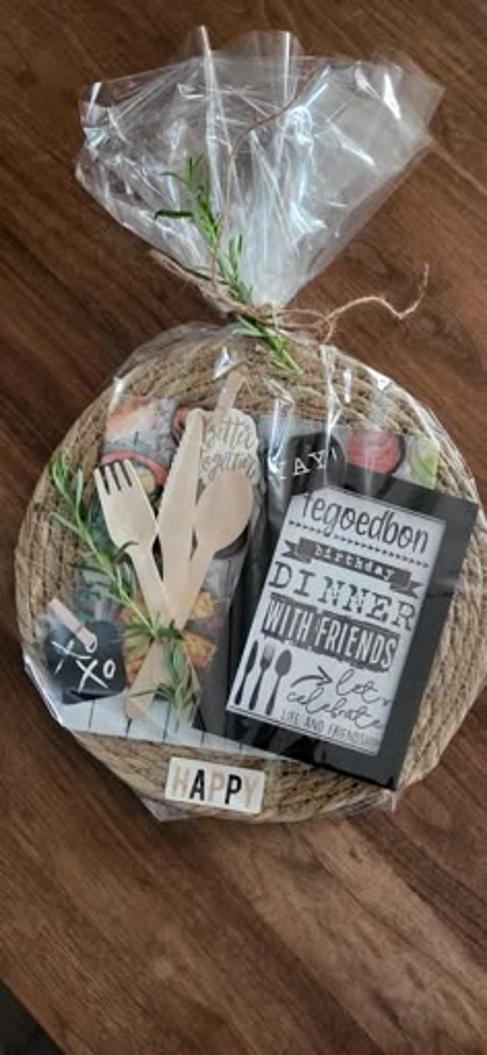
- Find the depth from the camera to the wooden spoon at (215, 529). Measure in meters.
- Estimated at 1.214 meters.
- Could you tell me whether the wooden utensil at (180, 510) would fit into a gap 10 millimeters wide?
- No.
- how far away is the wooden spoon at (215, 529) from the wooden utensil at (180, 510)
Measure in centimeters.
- About 2.6 centimeters apart.
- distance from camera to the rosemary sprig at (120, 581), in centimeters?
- 121.2 centimeters or so.
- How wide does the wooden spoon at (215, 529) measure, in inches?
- Roughly 1.1 inches.
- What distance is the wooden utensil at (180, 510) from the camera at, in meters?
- Estimated at 1.217 meters.
